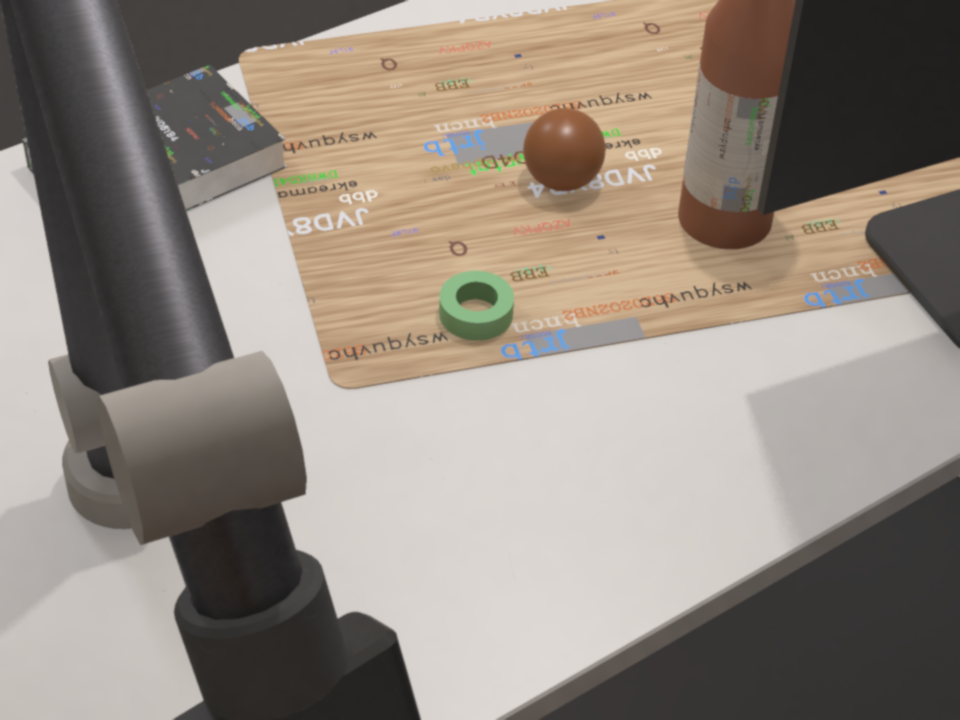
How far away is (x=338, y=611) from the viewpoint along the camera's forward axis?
1202mm

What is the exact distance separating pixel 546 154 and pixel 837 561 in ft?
2.686

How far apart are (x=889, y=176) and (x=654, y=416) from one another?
23.8 centimetres

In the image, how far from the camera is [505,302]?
1377 millimetres

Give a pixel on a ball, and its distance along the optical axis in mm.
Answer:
(564, 149), 1447 mm

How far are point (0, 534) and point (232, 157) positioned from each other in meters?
0.382

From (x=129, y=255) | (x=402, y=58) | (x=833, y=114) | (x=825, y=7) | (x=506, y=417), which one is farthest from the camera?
(x=402, y=58)

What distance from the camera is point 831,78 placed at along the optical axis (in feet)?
3.947

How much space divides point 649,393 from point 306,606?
60.9cm

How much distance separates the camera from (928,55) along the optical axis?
1.228 m

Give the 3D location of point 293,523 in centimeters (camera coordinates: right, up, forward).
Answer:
(-12.7, -11.1, 125.1)

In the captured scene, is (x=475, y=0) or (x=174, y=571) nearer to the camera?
(x=174, y=571)

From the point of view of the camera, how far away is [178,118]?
1.497 meters

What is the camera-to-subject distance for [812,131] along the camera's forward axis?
1232 mm

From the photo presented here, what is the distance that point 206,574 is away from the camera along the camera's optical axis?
76.3 cm

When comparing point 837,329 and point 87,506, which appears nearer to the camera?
point 87,506

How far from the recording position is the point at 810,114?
1.219 meters

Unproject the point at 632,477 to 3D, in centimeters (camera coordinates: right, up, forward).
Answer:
(10.7, -8.2, 128.9)
